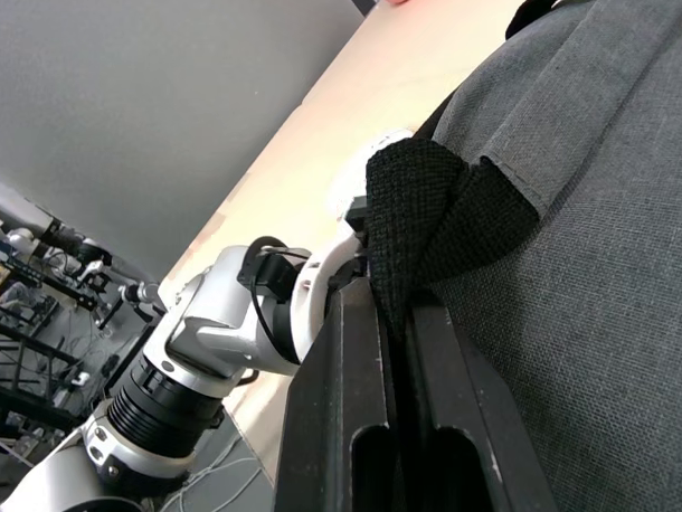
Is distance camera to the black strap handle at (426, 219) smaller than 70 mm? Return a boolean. false
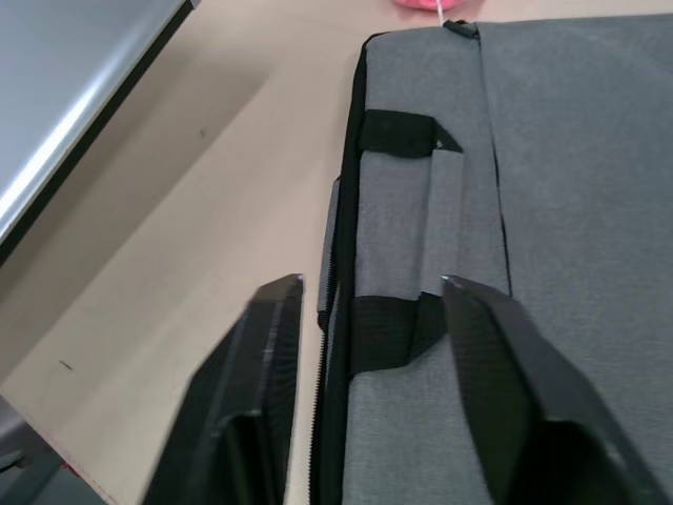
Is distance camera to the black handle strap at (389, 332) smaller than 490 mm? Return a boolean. true
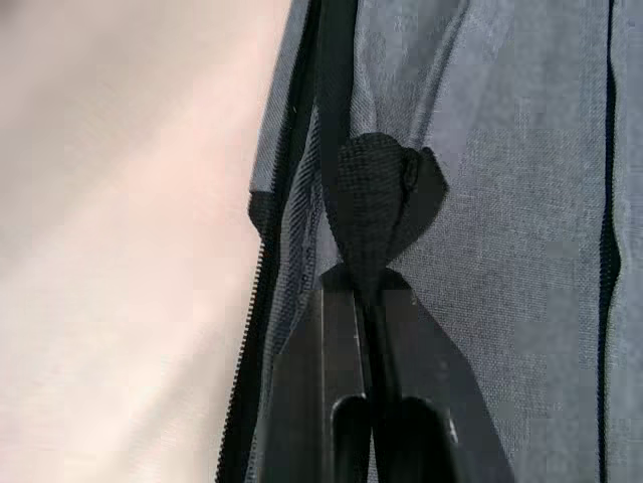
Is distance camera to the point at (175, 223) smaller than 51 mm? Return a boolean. false
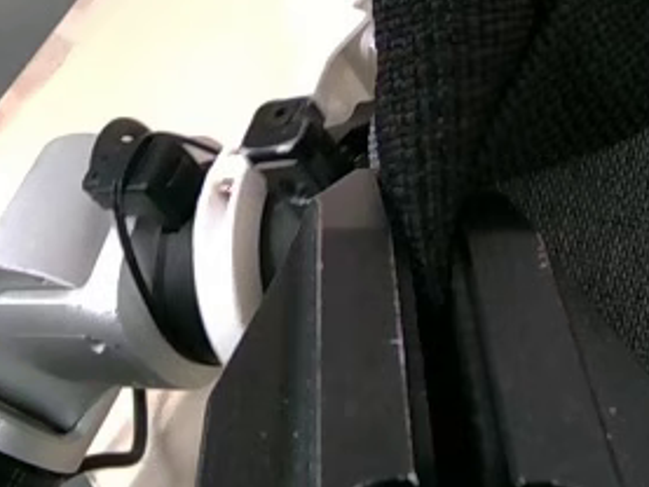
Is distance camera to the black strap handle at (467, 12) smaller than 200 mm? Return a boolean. true
